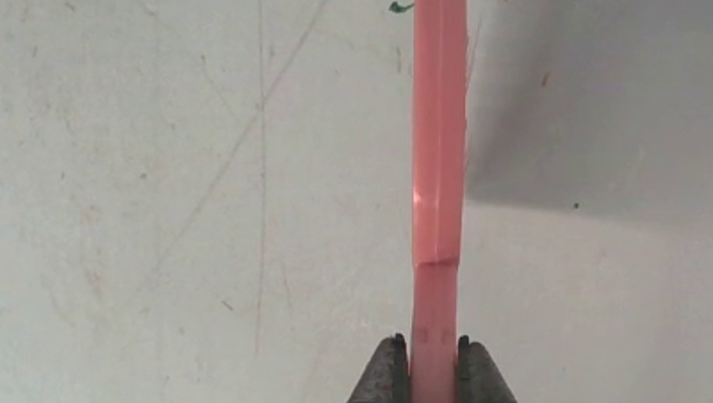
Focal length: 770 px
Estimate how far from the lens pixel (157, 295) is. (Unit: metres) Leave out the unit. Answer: 0.393
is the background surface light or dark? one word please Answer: light
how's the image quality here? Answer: a bit soft and grainy
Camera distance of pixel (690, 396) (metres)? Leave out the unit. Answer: 0.246
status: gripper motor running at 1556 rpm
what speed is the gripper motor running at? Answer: the gripper motor is running at 1556 rpm.
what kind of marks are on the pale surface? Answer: thin scratches and small specks
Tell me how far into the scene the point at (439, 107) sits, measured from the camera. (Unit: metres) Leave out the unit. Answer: 0.150
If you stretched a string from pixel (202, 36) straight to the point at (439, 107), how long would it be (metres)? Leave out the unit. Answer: 0.224
